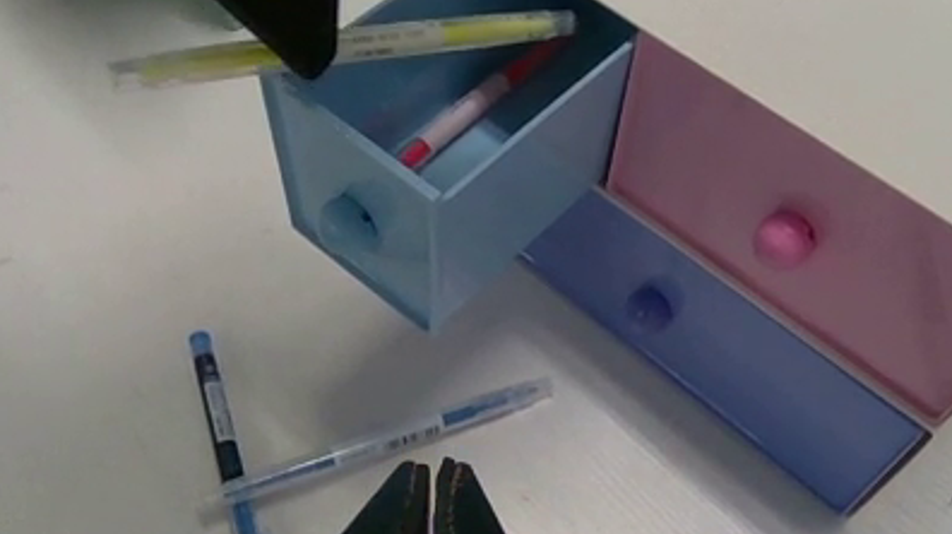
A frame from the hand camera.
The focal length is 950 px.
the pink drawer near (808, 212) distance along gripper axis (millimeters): 153
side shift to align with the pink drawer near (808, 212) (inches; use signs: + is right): 4.5
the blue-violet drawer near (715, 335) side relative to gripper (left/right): right
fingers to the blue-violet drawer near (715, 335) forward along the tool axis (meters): 0.172
